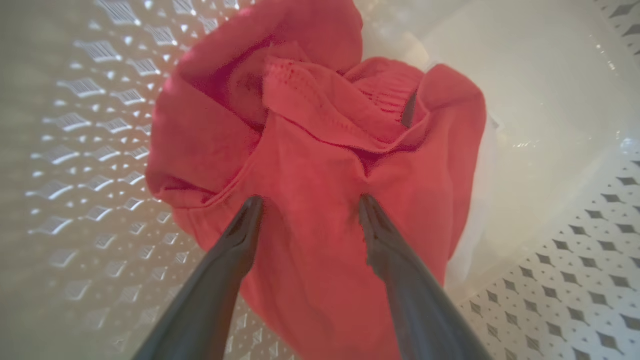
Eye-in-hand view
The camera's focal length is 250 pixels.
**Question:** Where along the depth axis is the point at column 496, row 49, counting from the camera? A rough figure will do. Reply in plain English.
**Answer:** The depth is 14 cm.

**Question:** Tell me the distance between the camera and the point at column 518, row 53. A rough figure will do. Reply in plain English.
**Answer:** Estimated at 14 cm.

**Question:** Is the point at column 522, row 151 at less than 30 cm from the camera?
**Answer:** Yes

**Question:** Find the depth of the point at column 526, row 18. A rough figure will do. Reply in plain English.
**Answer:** Its depth is about 13 cm.

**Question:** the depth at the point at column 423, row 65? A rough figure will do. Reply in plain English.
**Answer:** I'd estimate 15 cm.

